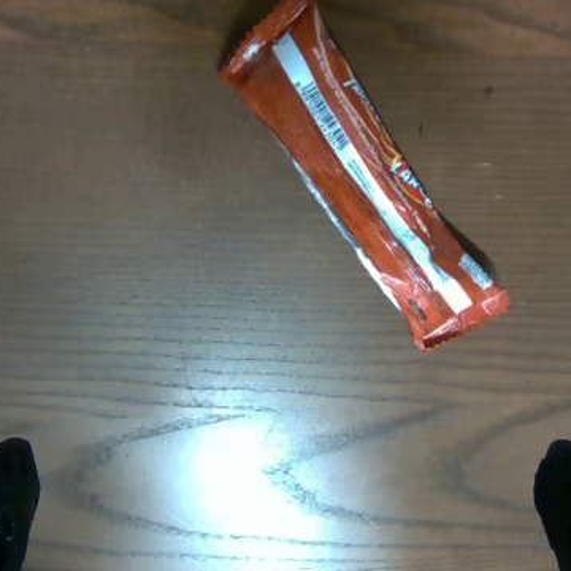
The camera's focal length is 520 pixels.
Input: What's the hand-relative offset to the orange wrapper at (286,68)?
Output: Expressed in the hand's own frame, the displacement to the orange wrapper is 0.1 centimeters right, 5.9 centimeters up and 17.8 centimeters forward.
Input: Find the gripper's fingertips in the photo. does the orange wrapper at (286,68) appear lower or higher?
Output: In the photo, the orange wrapper at (286,68) appears higher than the gripper's fingertips.
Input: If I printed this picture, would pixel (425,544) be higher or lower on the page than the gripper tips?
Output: In the picture, pixel (425,544) appears lower than the gripper tips.
